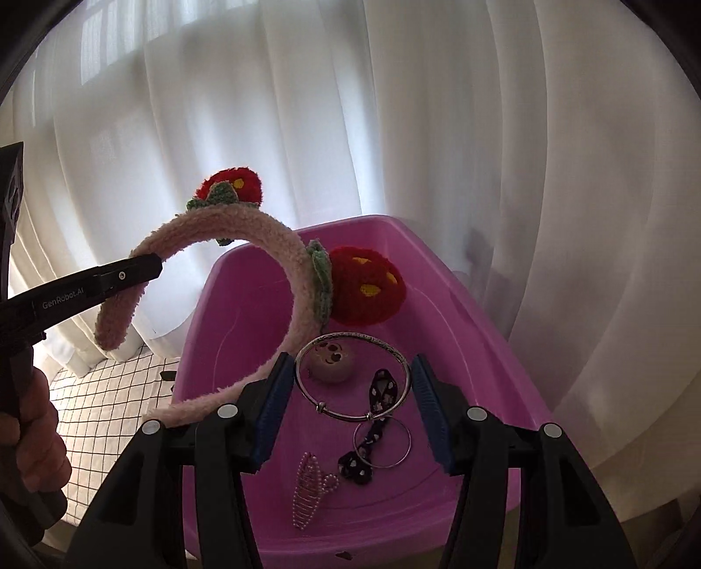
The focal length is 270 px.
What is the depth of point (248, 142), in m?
0.312
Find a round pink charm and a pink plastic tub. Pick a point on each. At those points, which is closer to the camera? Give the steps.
Round pink charm: at (329, 358), depth ~ 36.4 cm
Pink plastic tub: at (398, 516), depth ~ 22.7 cm
Comparison: 22.7 < 36.4
Closer to the camera: pink plastic tub
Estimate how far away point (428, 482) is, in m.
0.254
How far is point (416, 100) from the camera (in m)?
0.242
